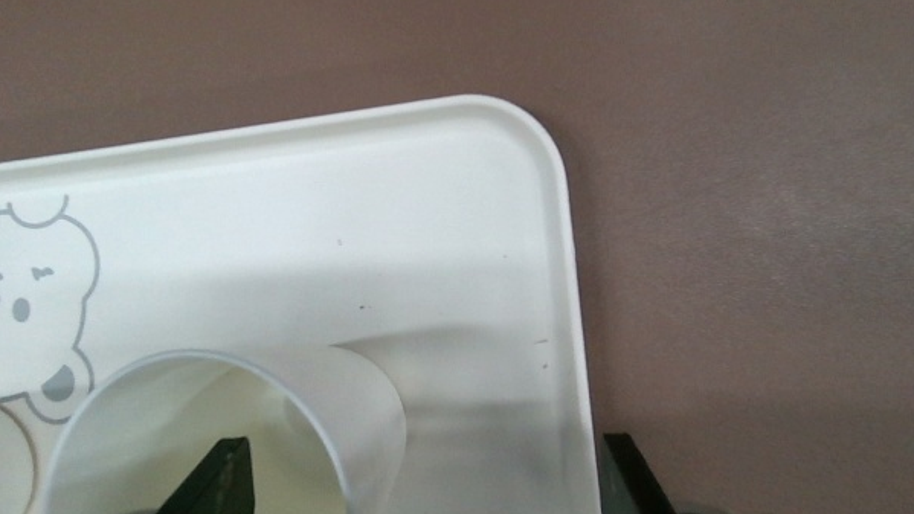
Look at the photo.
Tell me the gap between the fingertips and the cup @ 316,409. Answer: 3.9 centimetres.
